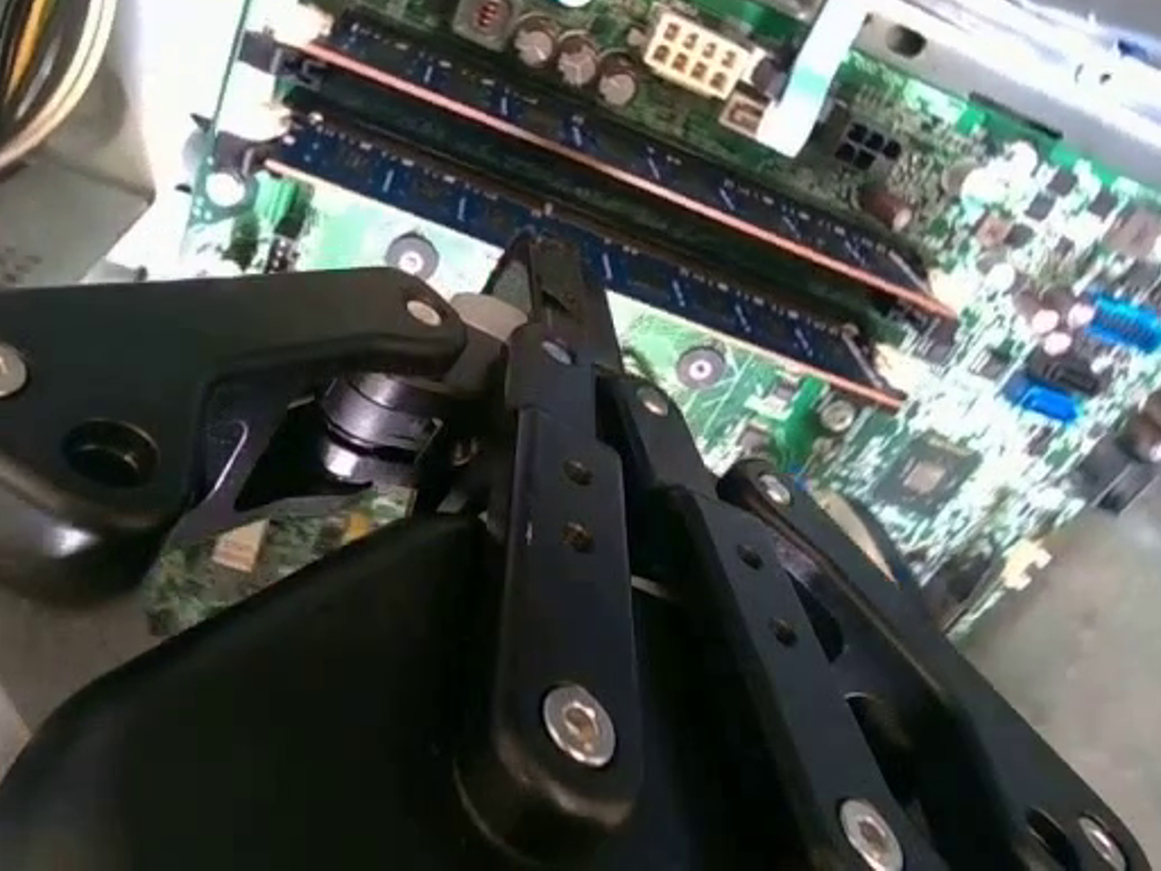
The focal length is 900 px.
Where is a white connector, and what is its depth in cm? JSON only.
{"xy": [686, 55], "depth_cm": 17.6}
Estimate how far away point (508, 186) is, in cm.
18.9
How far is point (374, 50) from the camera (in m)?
0.16
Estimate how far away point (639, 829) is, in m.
0.06
